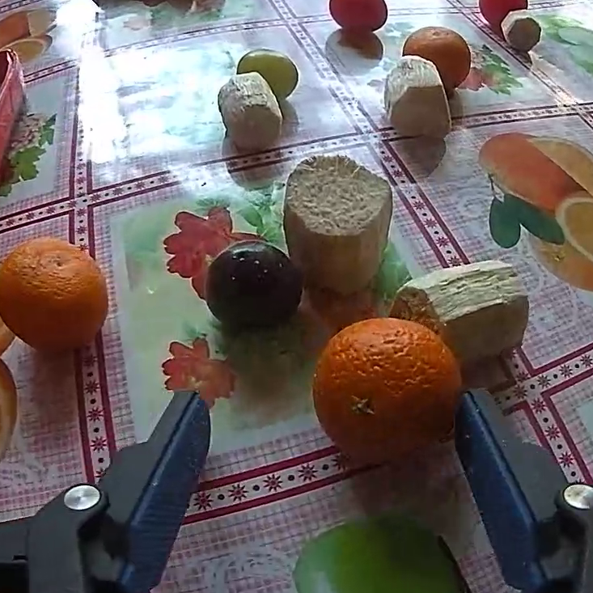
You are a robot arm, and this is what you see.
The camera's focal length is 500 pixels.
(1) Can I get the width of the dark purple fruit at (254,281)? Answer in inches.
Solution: My estimate is 1.1 in.
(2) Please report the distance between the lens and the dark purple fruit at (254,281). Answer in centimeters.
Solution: About 13.6 cm.
